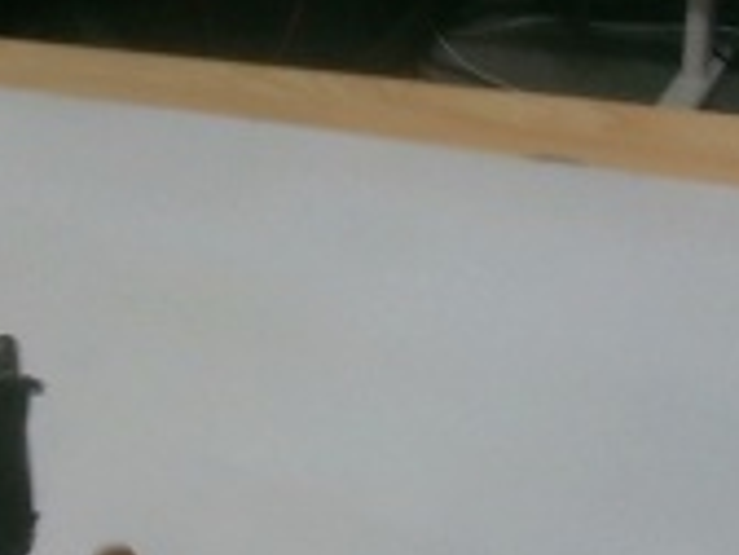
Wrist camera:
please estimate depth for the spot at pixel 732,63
About 183.1 centimeters.

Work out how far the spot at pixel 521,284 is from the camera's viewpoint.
Around 36.6 centimeters.

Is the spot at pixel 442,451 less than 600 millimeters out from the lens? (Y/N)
Y

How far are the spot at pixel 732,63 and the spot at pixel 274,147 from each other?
Estimated: 157.5 centimeters.

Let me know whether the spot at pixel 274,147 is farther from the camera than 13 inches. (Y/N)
Y

